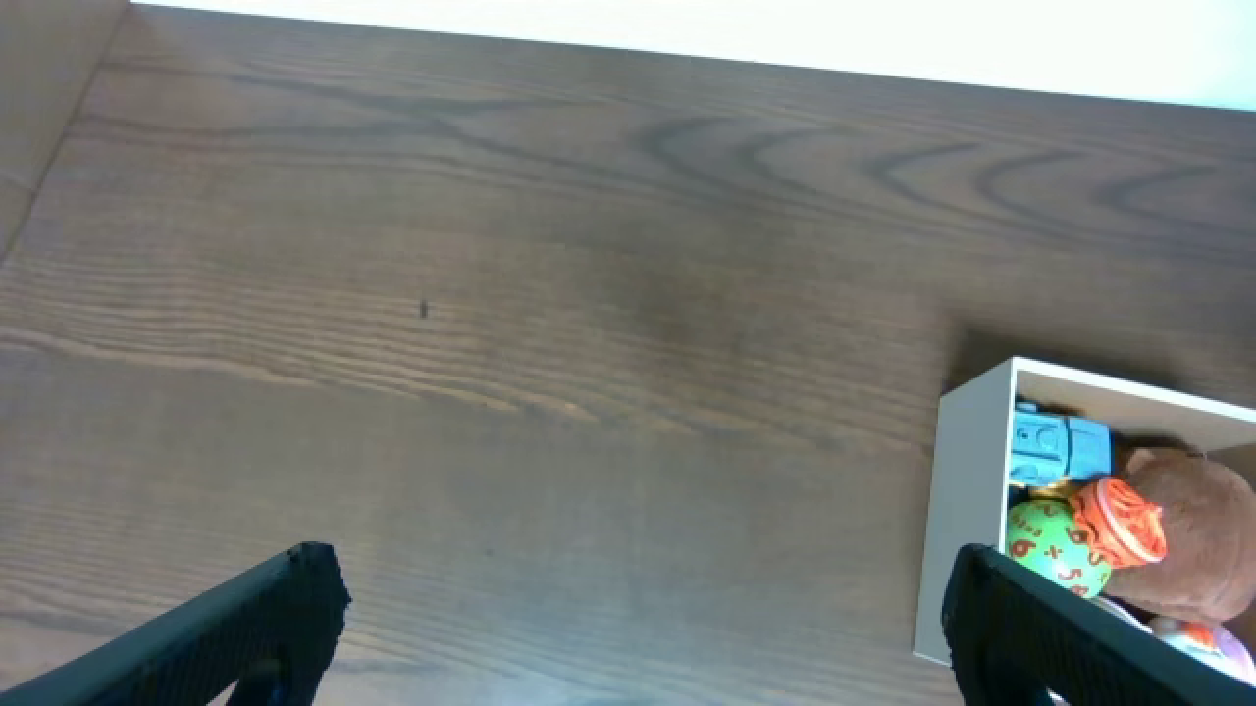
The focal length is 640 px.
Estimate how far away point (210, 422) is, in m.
0.48
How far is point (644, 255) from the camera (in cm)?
52.5
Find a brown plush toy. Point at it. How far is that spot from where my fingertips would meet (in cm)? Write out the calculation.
Where the fingertips would meet: pixel (625, 579), depth ≈ 9.5 cm
Brown plush toy: pixel (1198, 587), depth ≈ 37.0 cm
Forward = object depth - fingertip depth = 37.0 - 9.5 = 27.5 cm
Right of the fingertips ≈ 33.3 cm
Down from the fingertips ≈ 10.4 cm
Straight-line distance = √(forward² + right² + down²) = √(27.5² + 33.3² + 10.4²) = 44.4 cm
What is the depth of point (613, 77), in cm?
58.2
